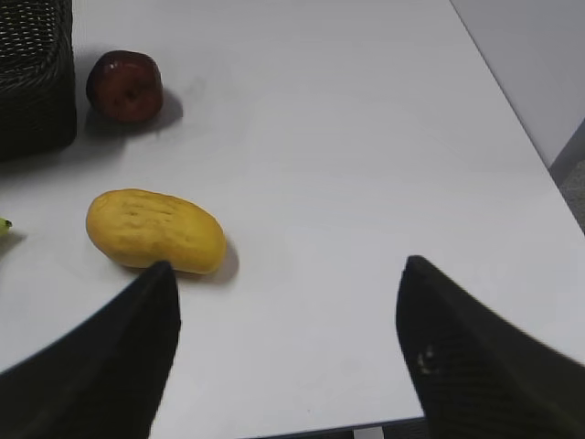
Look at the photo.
1. How far ahead along the tool axis is the banana from the TCP? Measure in mm. Answer in a sentence.
The remaining forward travel before the fingers are even with the banana is 239 millimetres.
2. Where is the banana left-right relative to the gripper fingers, and how far? Measure in mm. Answer in a sentence.
The lateral offset of the banana from the gripper fingertips is 231 millimetres to the left.
